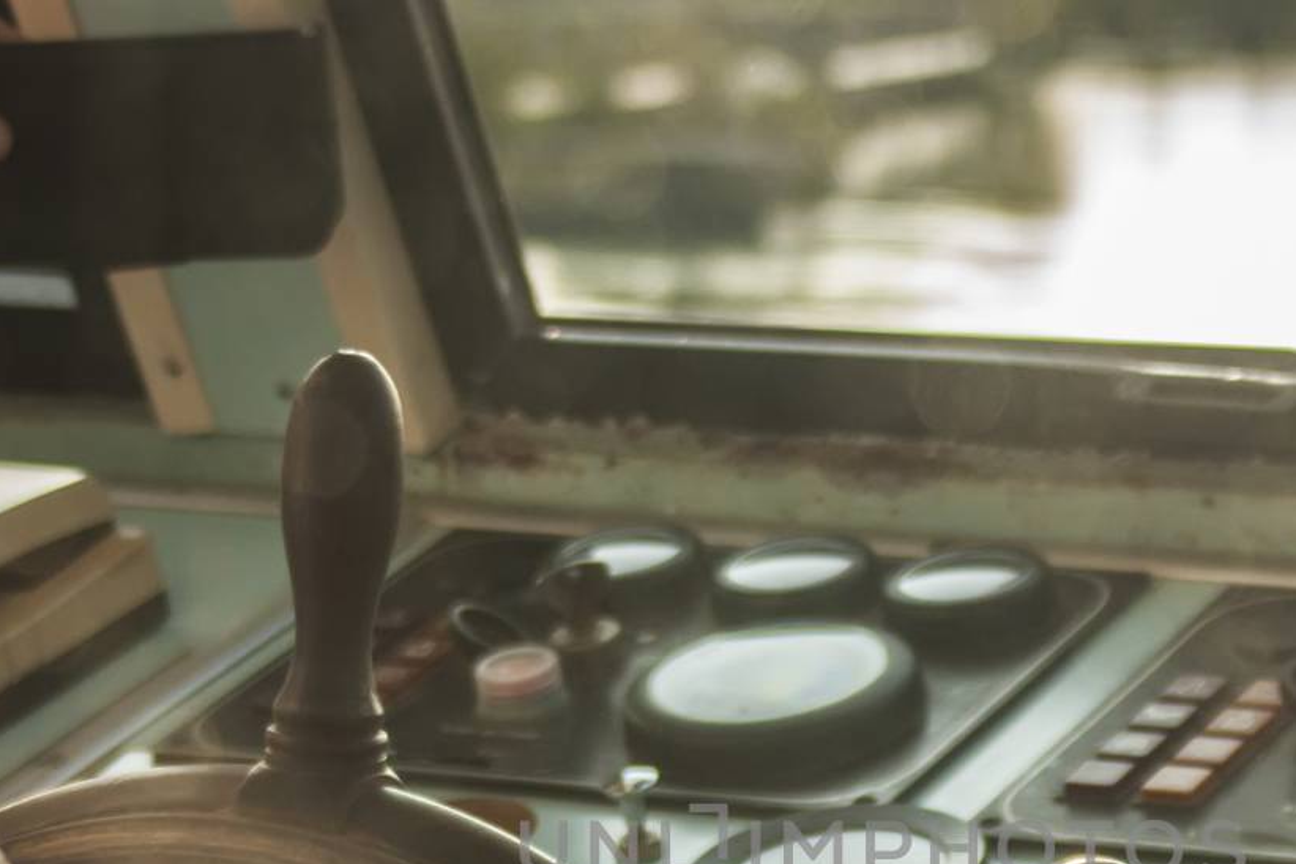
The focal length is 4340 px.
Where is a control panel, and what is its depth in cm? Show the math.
Location: (696, 661)
Edge pixels: (174, 744), (1135, 585)
Size in the image = √((1135 − 174)² + (744 − 585)²) = 974 px
Actual size ≈ 47.4 cm
Distance from the camera = focal length × actual size / size in the image = 4340 × 47.4 / 974 = 211.2 cm
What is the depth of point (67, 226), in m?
2.195
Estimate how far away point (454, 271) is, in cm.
240.8
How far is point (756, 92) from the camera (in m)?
2.427
